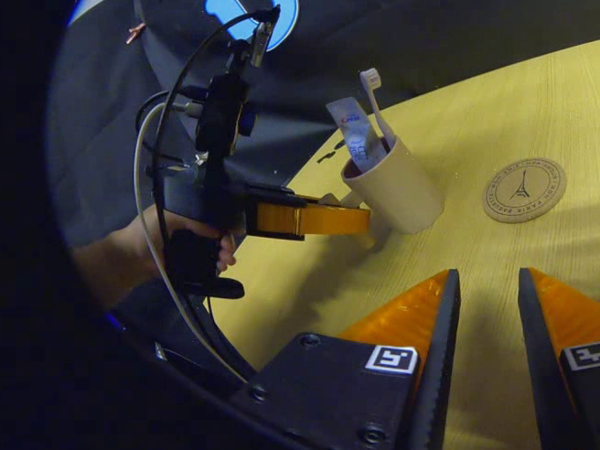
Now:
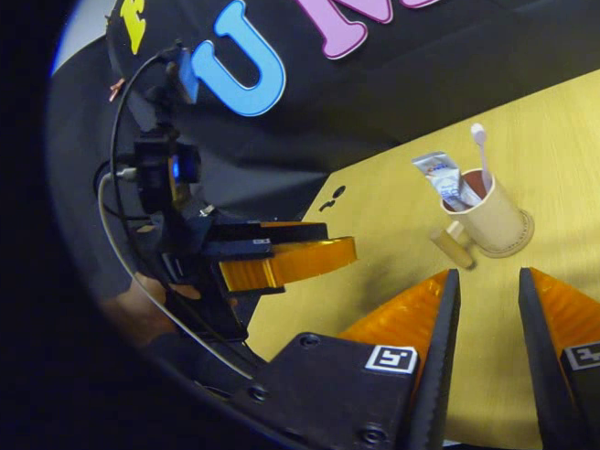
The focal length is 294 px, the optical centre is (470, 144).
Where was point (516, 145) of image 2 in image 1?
[547, 94]
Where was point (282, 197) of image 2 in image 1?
[283, 148]
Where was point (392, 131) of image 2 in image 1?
[407, 79]
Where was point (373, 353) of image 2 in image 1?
on the gripper
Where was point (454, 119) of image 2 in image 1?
[482, 69]
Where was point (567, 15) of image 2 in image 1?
out of view
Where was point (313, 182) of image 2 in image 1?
[319, 134]
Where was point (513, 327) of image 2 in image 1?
[504, 334]
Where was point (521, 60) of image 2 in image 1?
[562, 5]
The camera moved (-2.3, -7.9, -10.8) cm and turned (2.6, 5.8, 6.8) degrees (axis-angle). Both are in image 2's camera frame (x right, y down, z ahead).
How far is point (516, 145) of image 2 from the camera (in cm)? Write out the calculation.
Same point in image 1: (547, 94)
Lens distortion: too large to triangulate
Depth by eye ~ 54.5 cm
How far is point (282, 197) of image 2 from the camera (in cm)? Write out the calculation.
Same point in image 1: (283, 148)
Lens distortion: too large to triangulate
Depth by eye ~ 87.1 cm
